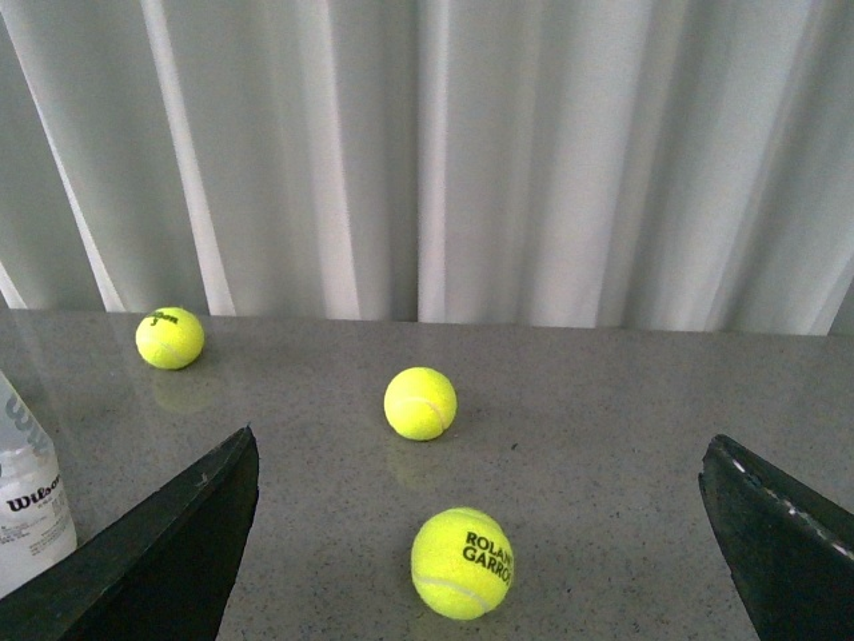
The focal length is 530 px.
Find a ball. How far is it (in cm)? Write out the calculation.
Location: (461, 548)
Edge pixels: (411, 563), (513, 563)
Size in pixels = 513 − 411 = 102 px
True size ≈ 6.6 cm
Distance = focal length × true size / size in pixels = 530 × 6.6 / 102 = 34.3 cm
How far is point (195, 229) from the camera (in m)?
0.648
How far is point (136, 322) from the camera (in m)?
0.695
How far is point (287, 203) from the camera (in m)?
0.665
